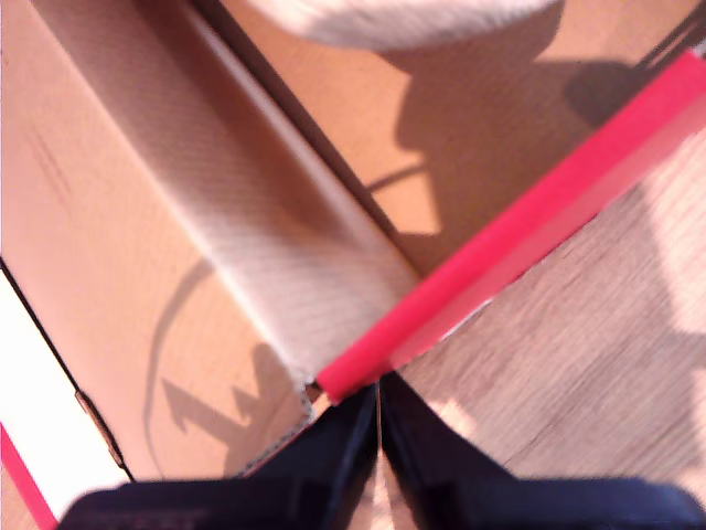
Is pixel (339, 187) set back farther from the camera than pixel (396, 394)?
Yes.
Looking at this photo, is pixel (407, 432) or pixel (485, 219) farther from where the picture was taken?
pixel (485, 219)
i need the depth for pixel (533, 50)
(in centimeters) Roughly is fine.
19
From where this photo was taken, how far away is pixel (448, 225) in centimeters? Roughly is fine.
20
